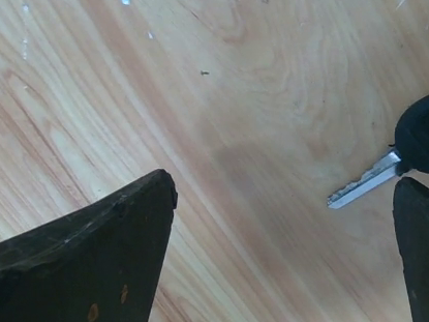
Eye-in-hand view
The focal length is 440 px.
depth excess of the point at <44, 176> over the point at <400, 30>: 8.2 cm
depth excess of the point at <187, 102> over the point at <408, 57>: 3.7 cm
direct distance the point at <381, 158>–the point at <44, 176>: 14.4 cm
